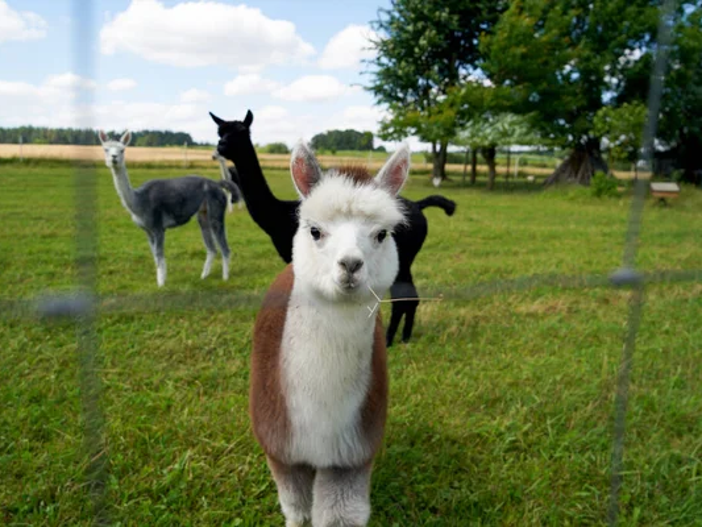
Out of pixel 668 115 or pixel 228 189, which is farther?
pixel 668 115

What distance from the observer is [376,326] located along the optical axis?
1623 mm

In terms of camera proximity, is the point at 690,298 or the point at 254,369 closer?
the point at 254,369

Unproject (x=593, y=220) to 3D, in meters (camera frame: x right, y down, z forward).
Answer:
(4.18, -0.74, 9.05)

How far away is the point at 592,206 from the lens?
38.2 feet

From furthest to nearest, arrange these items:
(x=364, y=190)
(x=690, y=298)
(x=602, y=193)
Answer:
(x=602, y=193), (x=690, y=298), (x=364, y=190)

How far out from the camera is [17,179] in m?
10.1

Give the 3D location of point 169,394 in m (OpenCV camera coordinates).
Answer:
(-0.85, 0.61, 2.41)

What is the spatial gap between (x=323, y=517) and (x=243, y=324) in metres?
2.00

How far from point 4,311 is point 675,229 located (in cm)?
868

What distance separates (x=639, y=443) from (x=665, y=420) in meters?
0.30

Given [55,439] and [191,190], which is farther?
[191,190]

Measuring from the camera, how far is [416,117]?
13.6m

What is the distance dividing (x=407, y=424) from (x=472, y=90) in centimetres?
1441

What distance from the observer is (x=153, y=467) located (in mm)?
1927

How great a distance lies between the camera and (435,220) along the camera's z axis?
332 inches

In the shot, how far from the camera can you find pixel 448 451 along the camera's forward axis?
211 cm

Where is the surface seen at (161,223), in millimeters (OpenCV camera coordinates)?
(-1776, -376, 4805)

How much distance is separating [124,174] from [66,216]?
3.31 metres

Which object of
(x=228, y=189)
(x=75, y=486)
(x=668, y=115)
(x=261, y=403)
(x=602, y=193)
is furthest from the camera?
(x=602, y=193)

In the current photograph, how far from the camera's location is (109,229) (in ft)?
22.1

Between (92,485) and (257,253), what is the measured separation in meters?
4.21

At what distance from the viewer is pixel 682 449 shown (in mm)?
2250
